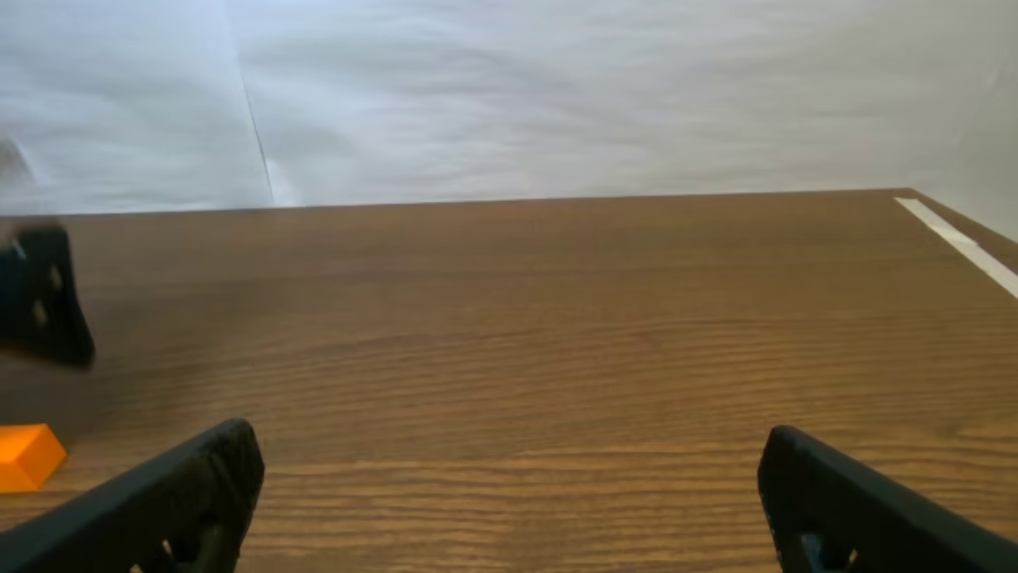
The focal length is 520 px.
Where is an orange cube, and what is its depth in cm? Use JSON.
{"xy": [34, 454], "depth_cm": 28.8}
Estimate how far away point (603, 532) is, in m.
0.267
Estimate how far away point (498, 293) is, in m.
0.455
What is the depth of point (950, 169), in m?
0.628
